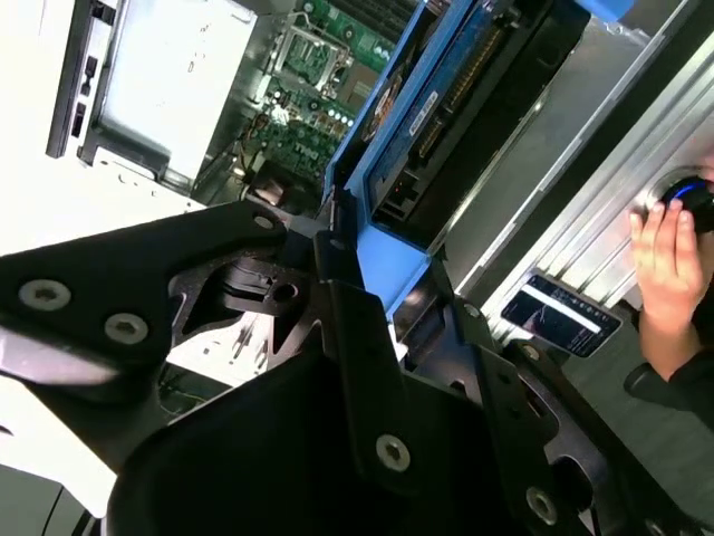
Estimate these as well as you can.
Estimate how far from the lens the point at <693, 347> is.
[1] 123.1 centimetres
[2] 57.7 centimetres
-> [2] 57.7 centimetres
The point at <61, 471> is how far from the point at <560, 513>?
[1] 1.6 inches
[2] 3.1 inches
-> [2] 3.1 inches
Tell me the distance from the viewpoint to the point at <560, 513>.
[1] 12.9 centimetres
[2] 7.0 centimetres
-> [2] 7.0 centimetres
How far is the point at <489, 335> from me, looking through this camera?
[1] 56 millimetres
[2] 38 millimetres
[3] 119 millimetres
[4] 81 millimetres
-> [3] 119 millimetres
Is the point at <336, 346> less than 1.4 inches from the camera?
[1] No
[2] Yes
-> [1] No
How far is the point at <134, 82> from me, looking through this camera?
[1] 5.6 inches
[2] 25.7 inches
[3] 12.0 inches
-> [3] 12.0 inches
